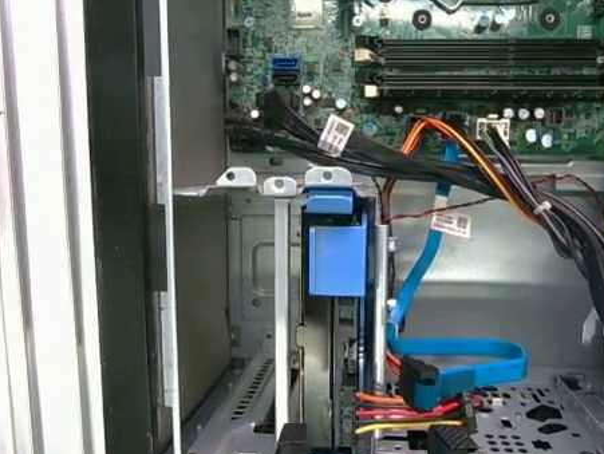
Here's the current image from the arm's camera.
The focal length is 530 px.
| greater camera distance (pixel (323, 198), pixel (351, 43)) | pixel (351, 43) |
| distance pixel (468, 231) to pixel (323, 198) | 13.3 cm |
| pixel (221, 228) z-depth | 34.9 cm |
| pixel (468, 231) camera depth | 29.4 cm |
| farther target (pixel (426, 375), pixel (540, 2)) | pixel (540, 2) |
